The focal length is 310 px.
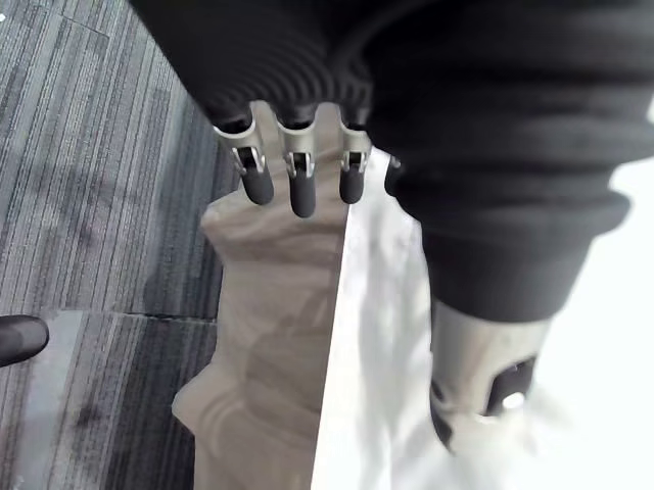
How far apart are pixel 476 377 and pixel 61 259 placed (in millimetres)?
604

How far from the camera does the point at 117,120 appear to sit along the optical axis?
0.533 m

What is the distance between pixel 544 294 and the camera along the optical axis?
0.190ft

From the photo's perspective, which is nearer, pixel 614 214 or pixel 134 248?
pixel 614 214

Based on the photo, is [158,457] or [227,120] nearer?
[227,120]

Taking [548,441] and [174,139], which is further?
[174,139]

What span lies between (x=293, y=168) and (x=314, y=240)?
3.67 inches

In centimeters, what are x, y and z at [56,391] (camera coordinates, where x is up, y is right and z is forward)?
(-20.2, -41.2, 45.3)

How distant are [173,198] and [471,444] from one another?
0.621 metres

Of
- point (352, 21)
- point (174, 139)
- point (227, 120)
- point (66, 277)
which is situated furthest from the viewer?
point (174, 139)

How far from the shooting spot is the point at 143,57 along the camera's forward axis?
568 millimetres

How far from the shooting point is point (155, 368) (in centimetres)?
53.5

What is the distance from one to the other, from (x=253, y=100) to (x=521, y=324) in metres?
0.082

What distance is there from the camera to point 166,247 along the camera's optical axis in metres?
0.562

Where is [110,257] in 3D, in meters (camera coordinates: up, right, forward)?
(-0.005, -0.371, 0.510)

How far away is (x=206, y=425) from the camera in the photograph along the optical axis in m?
0.292

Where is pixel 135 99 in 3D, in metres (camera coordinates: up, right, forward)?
(0.278, -0.359, 0.554)

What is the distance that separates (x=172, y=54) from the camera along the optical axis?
71 mm

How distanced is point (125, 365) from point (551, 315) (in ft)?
2.021

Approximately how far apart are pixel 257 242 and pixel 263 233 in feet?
0.038

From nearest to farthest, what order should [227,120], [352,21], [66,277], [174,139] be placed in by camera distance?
[352,21] → [227,120] → [66,277] → [174,139]

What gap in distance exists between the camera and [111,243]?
0.512 meters

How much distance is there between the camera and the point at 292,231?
26.5cm
